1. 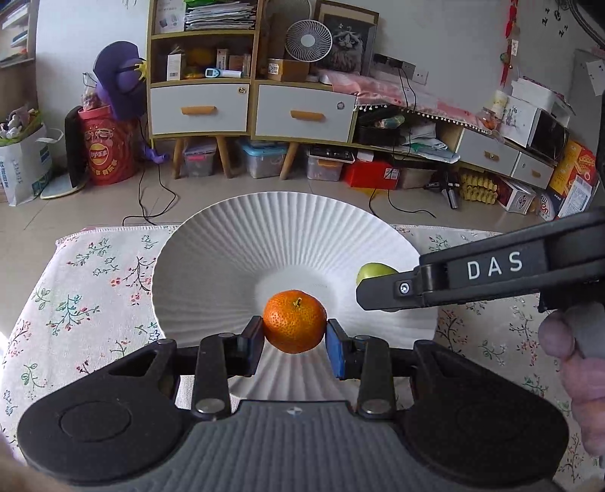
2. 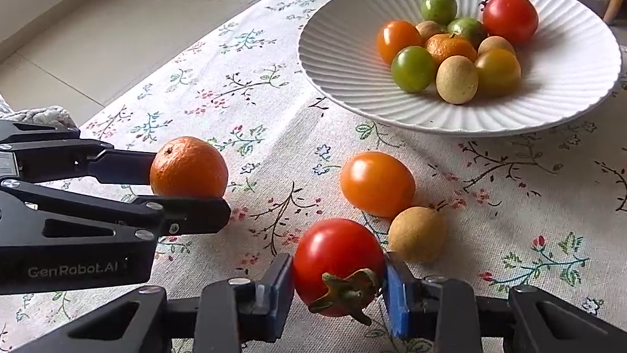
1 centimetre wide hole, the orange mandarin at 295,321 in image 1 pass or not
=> no
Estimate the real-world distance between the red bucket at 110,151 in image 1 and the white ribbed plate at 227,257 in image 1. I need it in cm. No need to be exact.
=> 105 centimetres
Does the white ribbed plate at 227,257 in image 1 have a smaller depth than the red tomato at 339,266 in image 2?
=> no
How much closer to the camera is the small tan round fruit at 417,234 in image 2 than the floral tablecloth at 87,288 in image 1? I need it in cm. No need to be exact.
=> 4 centimetres
